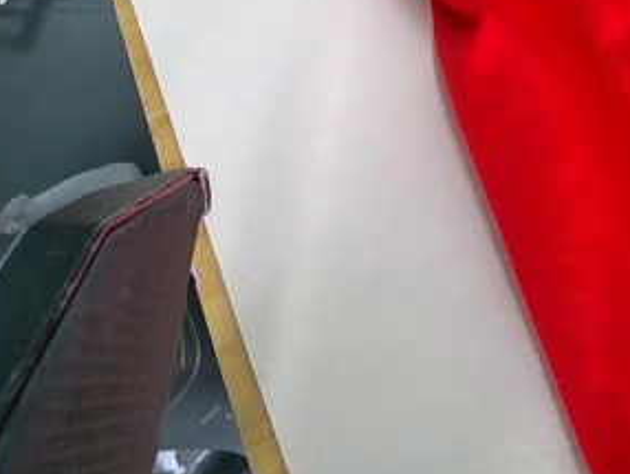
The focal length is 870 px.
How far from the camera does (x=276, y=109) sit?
0.227m

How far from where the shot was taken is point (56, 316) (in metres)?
0.068

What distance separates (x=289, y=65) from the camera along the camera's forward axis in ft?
0.767

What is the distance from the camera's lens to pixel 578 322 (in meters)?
0.168

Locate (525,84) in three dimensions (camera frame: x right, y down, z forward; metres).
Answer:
(0.049, -0.035, 0.193)

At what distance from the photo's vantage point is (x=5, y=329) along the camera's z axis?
68 mm

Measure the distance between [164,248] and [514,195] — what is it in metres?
0.109

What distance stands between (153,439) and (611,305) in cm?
10.5

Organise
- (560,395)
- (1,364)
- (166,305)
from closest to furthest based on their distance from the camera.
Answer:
(1,364) → (166,305) → (560,395)

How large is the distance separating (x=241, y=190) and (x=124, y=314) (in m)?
0.138

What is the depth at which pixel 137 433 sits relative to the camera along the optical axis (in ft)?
0.286

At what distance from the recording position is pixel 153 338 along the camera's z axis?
0.092 meters

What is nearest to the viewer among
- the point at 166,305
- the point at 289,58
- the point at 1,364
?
the point at 1,364

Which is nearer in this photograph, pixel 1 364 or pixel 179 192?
pixel 1 364

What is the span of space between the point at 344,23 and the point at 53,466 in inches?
7.26

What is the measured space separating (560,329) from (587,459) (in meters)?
0.025

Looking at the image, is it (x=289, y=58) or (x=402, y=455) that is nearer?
(x=402, y=455)

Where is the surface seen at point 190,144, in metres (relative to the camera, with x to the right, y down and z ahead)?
(-0.032, -0.025, 0.231)

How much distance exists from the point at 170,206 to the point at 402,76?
5.29 inches

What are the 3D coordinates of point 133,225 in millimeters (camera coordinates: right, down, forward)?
(-16, -1, 82)

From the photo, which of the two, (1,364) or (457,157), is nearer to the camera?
(1,364)

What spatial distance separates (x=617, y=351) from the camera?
163mm

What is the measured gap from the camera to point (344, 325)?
19.2 cm
